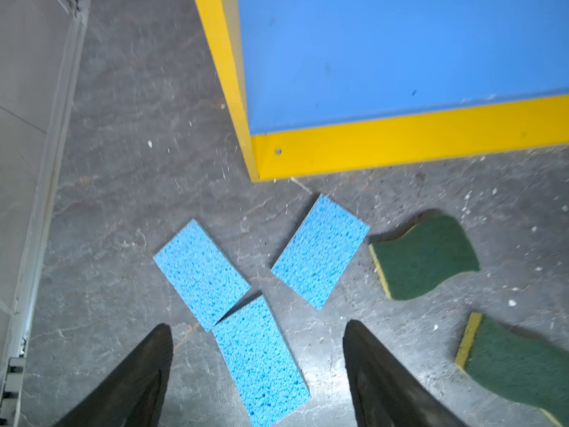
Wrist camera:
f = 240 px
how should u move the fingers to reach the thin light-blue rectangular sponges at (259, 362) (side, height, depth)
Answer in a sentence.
The fingertips will meet the thin light-blue rectangular sponges at (259, 362) after a gripper-frame move of 0.1 inches right, 8.0 inches down and 4.6 inches forward.
